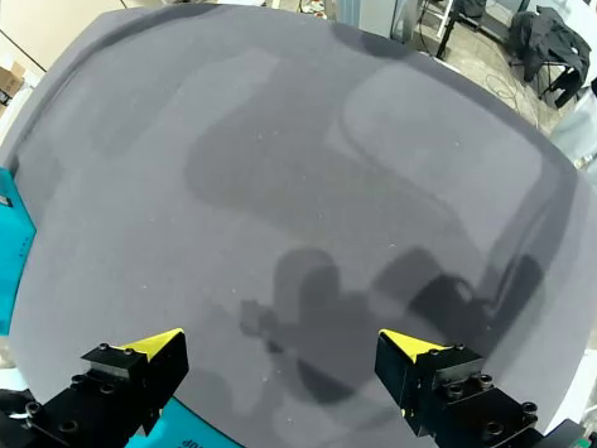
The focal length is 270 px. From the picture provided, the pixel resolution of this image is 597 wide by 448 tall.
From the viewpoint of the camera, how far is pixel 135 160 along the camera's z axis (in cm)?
34.7

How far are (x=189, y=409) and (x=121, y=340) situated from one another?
0.133 metres

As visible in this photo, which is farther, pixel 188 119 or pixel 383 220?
pixel 188 119

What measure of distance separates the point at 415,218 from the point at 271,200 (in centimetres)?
17.1

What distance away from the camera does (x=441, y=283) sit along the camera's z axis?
27.1cm

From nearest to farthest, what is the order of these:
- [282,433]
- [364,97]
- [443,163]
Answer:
[282,433], [443,163], [364,97]

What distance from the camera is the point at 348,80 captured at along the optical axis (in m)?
0.347

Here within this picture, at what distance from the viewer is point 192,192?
0.323m

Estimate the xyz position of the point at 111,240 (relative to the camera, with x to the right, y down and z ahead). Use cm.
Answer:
(-26.9, 2.2, 31.7)

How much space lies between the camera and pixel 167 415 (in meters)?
0.217

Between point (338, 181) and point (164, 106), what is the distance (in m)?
0.306

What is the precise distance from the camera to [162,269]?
0.987 ft

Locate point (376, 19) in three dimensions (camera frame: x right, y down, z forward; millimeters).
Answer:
(242, -608, 597)

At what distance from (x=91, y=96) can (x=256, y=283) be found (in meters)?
0.560

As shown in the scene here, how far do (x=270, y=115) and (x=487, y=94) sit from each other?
36.9 centimetres

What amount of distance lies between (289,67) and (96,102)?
41.4cm

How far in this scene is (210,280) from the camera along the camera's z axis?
0.293 m

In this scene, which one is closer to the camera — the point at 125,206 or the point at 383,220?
the point at 383,220

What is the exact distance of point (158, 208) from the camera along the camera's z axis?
0.321 metres

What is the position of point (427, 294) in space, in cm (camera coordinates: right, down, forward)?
(14.6, 7.8, 26.9)

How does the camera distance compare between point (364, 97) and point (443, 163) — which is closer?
point (443, 163)

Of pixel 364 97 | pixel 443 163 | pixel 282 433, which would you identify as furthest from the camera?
pixel 364 97

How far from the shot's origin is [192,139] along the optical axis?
34.4cm
